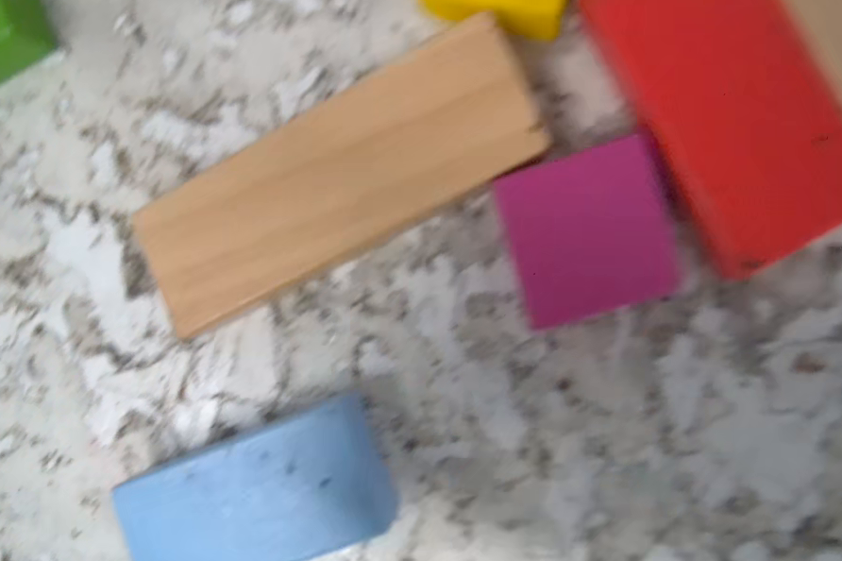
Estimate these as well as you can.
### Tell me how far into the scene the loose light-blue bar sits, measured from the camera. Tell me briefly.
14.0 cm or so.

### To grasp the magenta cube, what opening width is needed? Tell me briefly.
3.1 cm, roughly.

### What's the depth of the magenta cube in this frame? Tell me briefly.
About 12.4 cm.

